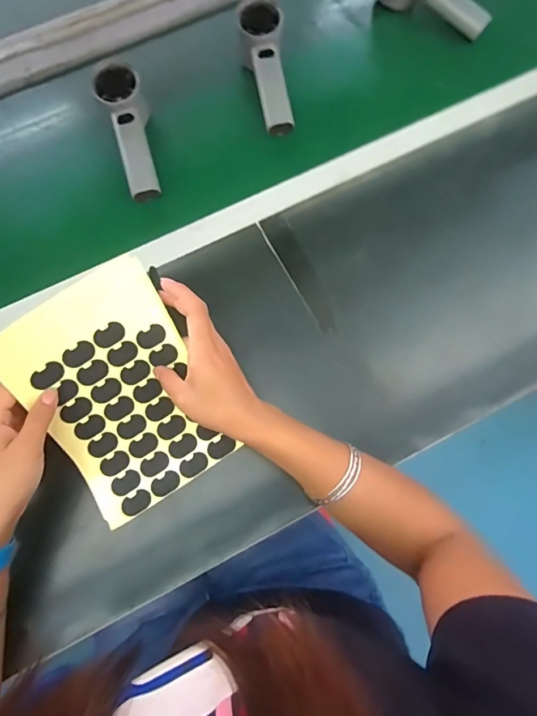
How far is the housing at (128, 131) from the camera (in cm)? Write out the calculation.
Edges: (109, 63), (154, 198)
Actual size ≈ 16.8 cm
Size in pixels = √((154 - 109)² + (198 - 63)²) = 142 px
Focal length ≈ 420 px
Depth = focal length · actual size / size in pixels = 420 · 16.8 / 142 = 49.7 cm
